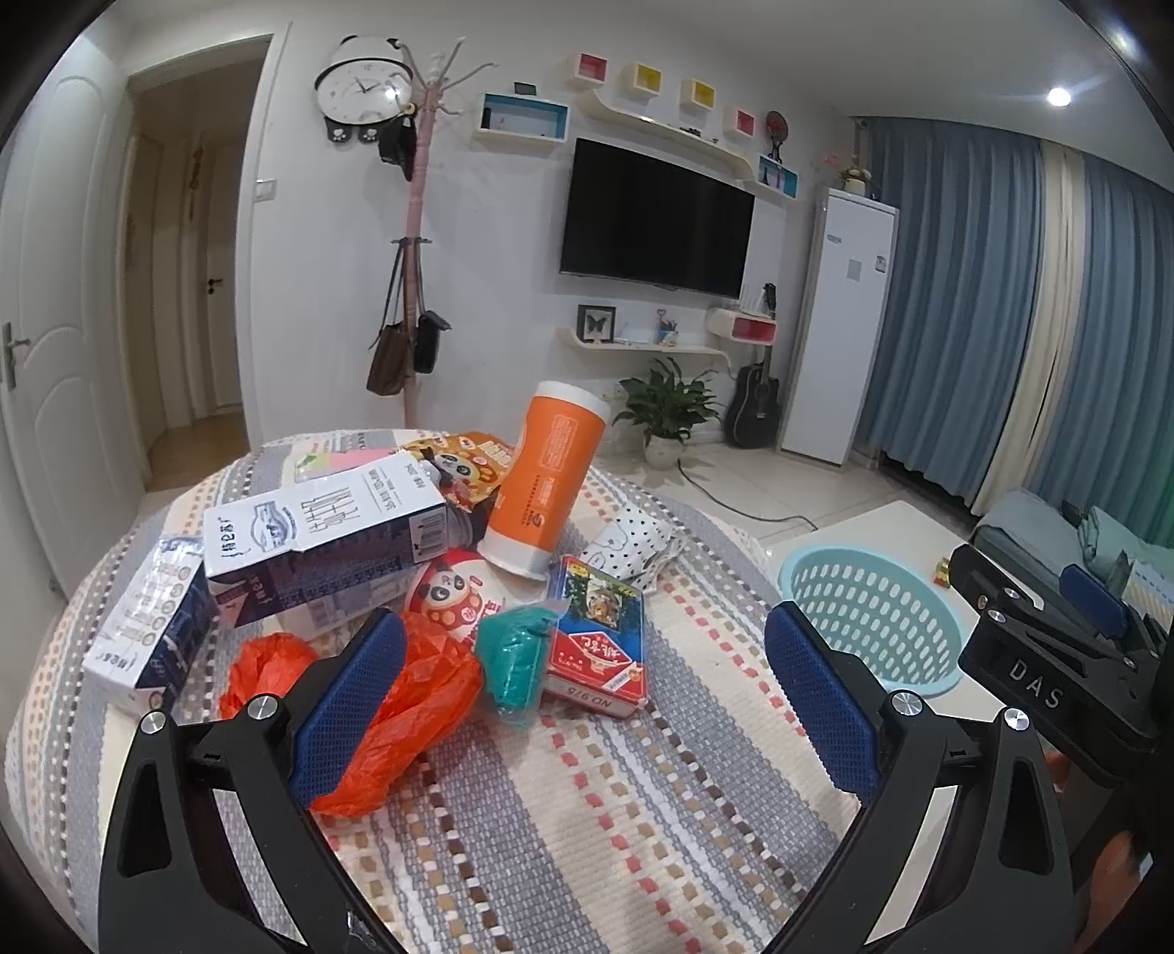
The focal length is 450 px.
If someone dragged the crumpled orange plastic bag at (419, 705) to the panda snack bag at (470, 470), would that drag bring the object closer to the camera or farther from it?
farther
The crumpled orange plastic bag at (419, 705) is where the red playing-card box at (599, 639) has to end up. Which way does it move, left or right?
left
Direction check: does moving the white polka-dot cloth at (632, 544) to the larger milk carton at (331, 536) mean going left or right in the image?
left
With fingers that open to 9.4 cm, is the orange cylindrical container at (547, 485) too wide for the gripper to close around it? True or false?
false
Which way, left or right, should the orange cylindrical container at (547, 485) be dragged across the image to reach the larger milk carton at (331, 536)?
left
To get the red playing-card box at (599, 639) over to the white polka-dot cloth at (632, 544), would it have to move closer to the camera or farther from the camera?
farther
